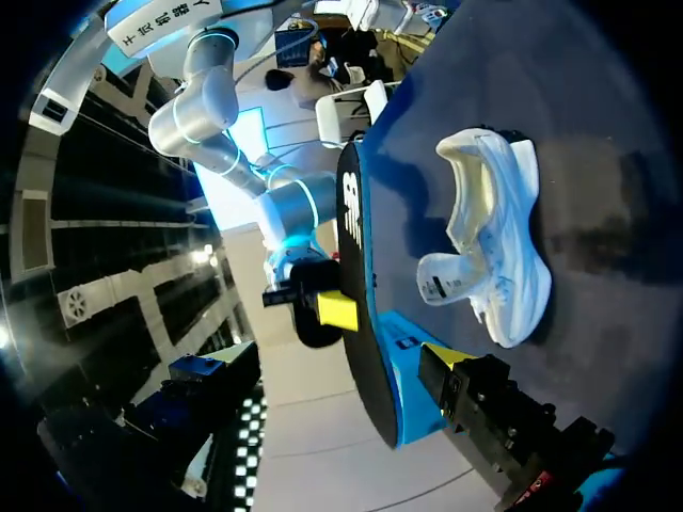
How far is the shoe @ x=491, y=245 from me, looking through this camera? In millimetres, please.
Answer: approximately 190 mm
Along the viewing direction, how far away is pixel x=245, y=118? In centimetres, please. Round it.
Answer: approximately 136 cm
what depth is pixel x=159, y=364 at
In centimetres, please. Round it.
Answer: approximately 328 cm
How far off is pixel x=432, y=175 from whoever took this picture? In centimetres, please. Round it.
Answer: approximately 42 cm
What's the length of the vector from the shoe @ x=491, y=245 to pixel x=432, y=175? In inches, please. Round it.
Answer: approximately 11 in
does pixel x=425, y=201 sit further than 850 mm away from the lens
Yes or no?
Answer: no
